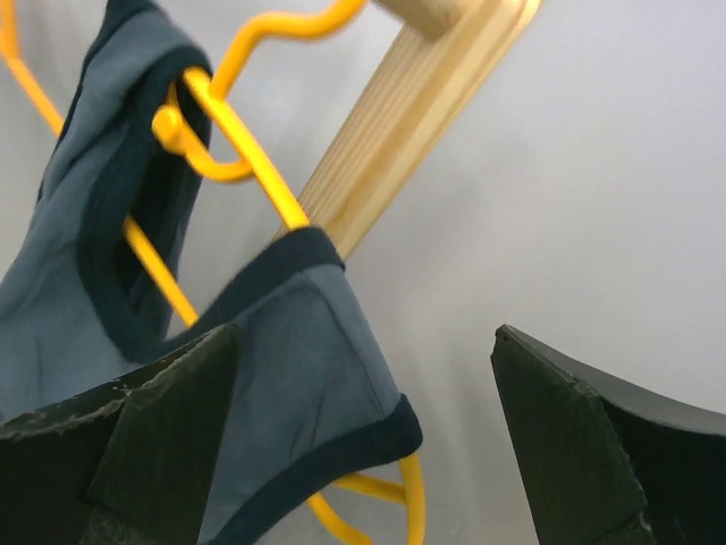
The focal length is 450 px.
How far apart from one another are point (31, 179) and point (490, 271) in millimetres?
344

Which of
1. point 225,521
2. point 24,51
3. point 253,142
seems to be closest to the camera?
point 253,142

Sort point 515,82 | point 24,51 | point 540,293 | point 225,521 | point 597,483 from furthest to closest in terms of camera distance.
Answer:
1. point 24,51
2. point 515,82
3. point 540,293
4. point 225,521
5. point 597,483

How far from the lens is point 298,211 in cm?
14.8

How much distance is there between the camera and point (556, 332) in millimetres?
206

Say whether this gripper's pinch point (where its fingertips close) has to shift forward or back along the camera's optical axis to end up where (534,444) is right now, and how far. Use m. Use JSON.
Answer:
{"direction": "back", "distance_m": 0.037}

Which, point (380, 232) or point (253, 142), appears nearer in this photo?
point (253, 142)

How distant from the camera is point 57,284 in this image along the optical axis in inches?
7.49

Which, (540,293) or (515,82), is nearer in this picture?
(540,293)

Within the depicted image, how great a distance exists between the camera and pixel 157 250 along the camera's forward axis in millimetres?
207

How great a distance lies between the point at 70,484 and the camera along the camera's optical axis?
6.6cm

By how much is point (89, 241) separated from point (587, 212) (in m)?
0.221

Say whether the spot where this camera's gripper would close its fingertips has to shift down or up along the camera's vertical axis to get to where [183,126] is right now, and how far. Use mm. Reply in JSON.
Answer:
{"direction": "up", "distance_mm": 73}

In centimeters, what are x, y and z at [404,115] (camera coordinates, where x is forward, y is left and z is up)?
(14.6, -1.2, 5.3)

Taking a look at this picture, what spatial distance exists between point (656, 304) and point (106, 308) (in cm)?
24.7

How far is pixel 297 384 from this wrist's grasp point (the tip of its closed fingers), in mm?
27

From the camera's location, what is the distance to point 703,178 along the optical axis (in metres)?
0.180

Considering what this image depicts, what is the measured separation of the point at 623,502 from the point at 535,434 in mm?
38

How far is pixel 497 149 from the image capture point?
9.40 inches

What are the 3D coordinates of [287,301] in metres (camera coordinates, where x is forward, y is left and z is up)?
(0.143, 0.026, -0.008)

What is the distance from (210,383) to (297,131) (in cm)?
26.0

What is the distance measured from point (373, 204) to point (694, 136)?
0.141 m

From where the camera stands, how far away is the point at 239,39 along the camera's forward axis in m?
0.139

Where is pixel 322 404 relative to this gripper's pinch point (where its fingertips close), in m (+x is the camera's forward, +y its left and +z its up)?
(0.000, 0.013, -0.024)

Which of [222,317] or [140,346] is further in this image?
[140,346]

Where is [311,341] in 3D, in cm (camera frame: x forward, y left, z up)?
(14.4, 1.8, -2.1)

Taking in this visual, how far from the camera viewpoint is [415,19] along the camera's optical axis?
0.423 ft
